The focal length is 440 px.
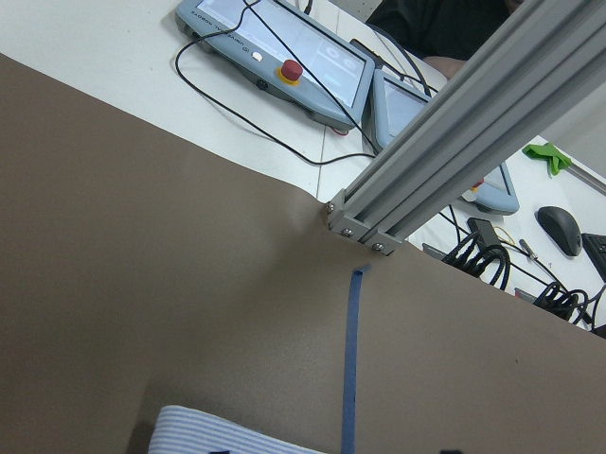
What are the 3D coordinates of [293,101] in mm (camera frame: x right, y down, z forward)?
(-15, -191, 656)

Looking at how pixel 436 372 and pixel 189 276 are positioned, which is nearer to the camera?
pixel 189 276

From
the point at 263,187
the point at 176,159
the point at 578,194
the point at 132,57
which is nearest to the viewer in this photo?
the point at 176,159

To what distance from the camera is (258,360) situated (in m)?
0.279

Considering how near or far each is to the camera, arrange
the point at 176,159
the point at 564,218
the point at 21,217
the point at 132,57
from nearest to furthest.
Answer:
1. the point at 21,217
2. the point at 176,159
3. the point at 132,57
4. the point at 564,218

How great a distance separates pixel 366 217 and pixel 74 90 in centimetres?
24.3

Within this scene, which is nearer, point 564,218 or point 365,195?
point 365,195

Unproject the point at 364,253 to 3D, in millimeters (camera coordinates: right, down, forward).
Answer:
(53, 20, 383)

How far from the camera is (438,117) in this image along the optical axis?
288 mm

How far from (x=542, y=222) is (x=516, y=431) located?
619 mm

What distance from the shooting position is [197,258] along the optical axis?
29.8 centimetres

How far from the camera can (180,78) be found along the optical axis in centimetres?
55.8

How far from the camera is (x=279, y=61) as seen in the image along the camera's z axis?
2.107ft

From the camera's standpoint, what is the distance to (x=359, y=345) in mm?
325

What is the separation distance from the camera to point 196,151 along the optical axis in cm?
35.1

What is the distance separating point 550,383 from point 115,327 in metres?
0.389

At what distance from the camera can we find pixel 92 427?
0.215m

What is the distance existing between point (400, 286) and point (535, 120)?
0.170 meters

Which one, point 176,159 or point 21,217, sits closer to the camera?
point 21,217

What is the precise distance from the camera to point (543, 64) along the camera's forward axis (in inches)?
9.86

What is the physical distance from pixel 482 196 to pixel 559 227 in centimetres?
23.9

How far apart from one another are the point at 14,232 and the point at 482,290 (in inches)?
15.66

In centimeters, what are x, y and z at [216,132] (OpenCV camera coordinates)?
(-10.6, -11.8, 53.7)
